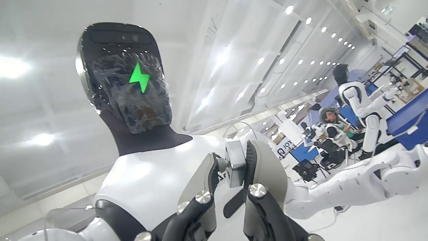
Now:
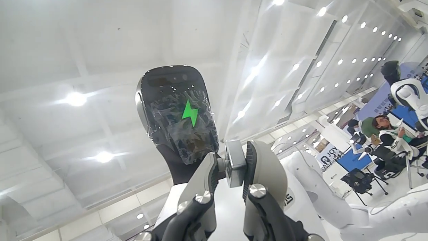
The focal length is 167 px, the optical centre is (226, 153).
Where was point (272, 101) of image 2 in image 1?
[236, 92]
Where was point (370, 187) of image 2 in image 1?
[315, 176]
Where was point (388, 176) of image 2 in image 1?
[331, 166]
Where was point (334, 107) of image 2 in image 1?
[291, 104]
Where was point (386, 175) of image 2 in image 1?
[329, 166]
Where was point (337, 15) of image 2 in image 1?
[302, 16]
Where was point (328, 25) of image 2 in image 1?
[293, 24]
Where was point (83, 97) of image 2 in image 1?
[19, 67]
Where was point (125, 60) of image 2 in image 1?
[76, 26]
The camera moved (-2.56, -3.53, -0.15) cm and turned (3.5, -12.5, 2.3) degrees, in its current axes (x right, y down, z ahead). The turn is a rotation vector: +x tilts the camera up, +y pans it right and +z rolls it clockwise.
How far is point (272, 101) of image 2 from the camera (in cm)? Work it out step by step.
Same point in image 1: (236, 92)
Lens distortion: small
Without the rotation = (236, 92) rotated by (-3.5, 12.5, -2.3) degrees = (271, 100)
Disparity in x = 271 - 272 = -1 px, too small to triangulate
Depth ≈ 536.4 cm
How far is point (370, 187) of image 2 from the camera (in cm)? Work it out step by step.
Same point in image 1: (315, 176)
Lens distortion: small
Without the rotation = (315, 176) rotated by (-3.5, 12.5, -2.3) degrees = (372, 186)
Disparity in x = 372 - 370 = 2 px, too small to triangulate
Depth ≈ 442.0 cm
